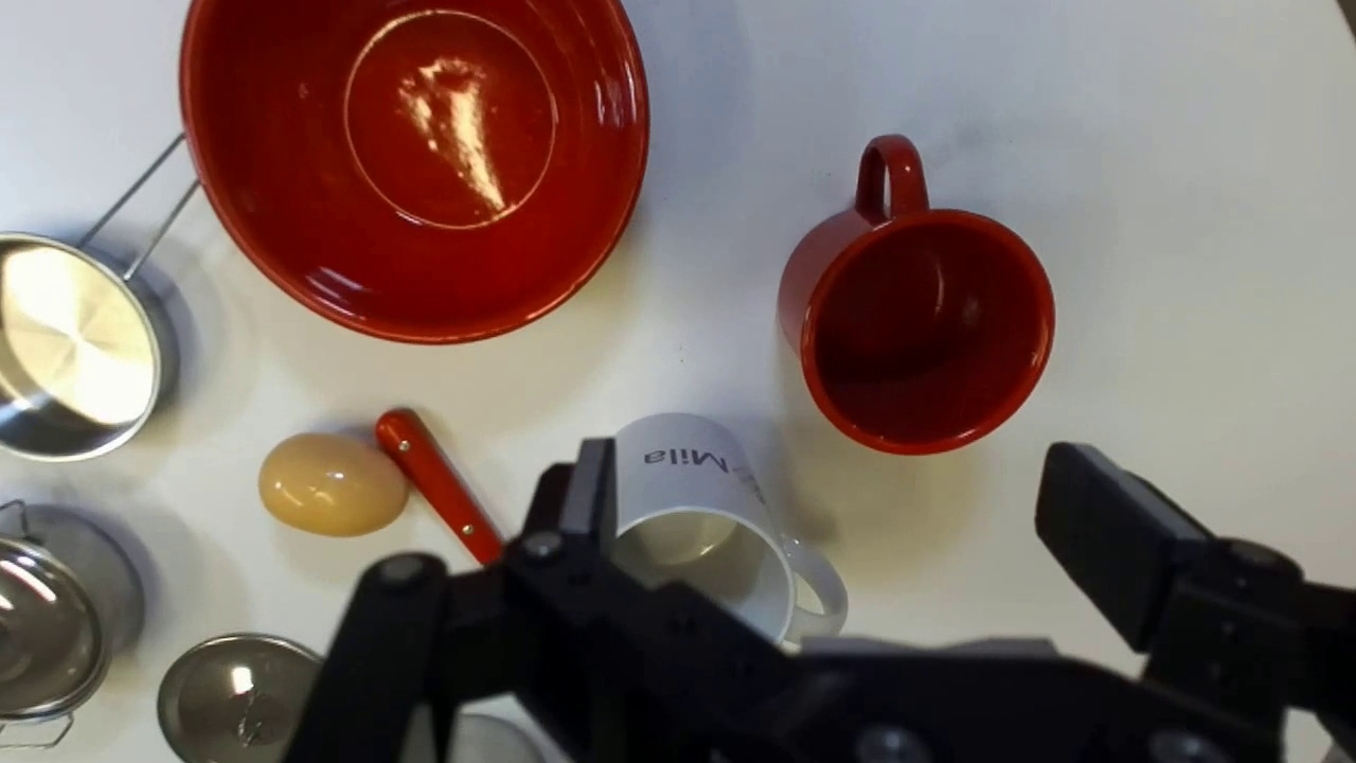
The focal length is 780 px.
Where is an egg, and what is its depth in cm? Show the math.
Pixel: (332, 483)
Edge pixels: (323, 534), (343, 436)
Size in the image = sqrt((343 - 323)^2 + (534 - 436)^2) = 100 px
Actual size ≈ 4.3 cm
Distance from the camera = focal length * actual size / size in the image = 780 * 4.3 / 100 = 33.5 cm
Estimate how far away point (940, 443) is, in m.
0.285
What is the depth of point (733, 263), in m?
0.346
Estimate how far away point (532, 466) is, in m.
0.371
